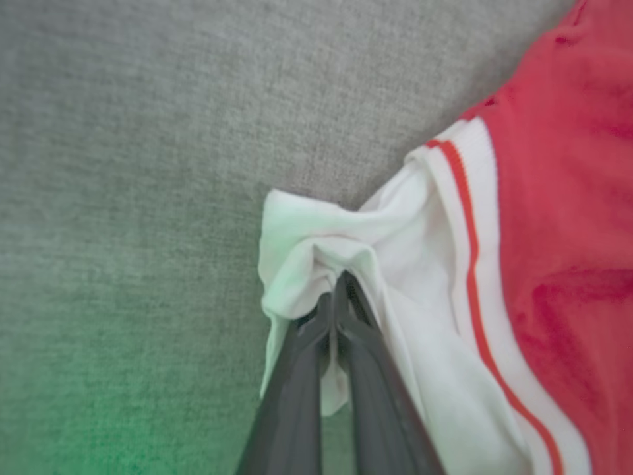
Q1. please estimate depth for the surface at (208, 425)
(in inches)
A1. Roughly 3.3 in

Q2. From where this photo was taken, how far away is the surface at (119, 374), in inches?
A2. Roughly 3.1 in

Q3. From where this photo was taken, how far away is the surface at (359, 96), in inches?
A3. Roughly 3.3 in

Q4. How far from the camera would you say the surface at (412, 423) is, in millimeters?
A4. Roughly 55 mm

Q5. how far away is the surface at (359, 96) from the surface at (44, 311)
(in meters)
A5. Roughly 0.090 m

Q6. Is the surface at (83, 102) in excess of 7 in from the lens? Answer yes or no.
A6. No

